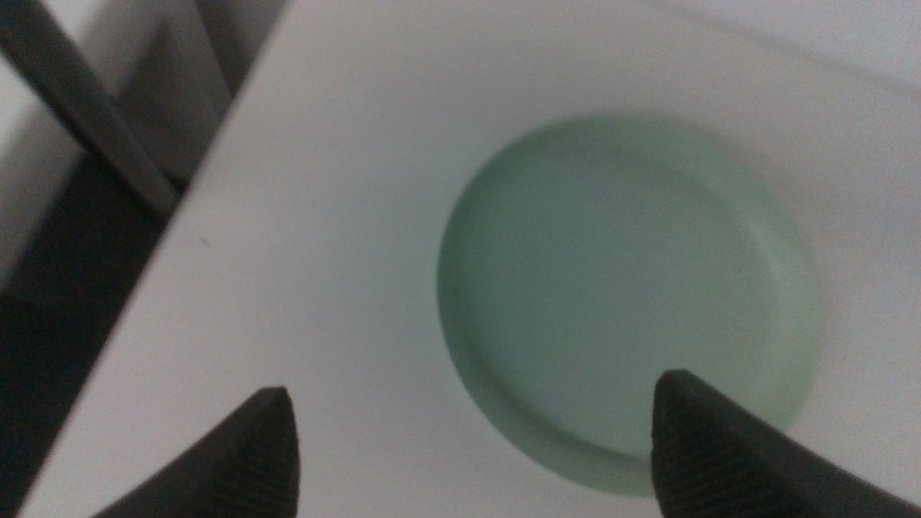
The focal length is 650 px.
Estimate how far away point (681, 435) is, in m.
0.105
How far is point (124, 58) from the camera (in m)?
0.360
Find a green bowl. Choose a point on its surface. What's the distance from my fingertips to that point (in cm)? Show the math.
Where the fingertips would meet: at (481, 429), depth ~ 11.9 cm
Green bowl: at (631, 294), depth ~ 33.2 cm
Ahead = object depth - fingertip depth = 33.2 - 11.9 = 21.3 cm
Right of the fingertips ~ 8.3 cm
Down from the fingertips ~ -1.3 cm
Total distance = sqrt(ahead**2 + right**2 + down**2) = sqrt(21.3**2 + 8.3**2 + (-1.3)**2) = 22.9 cm
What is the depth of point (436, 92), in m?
0.356
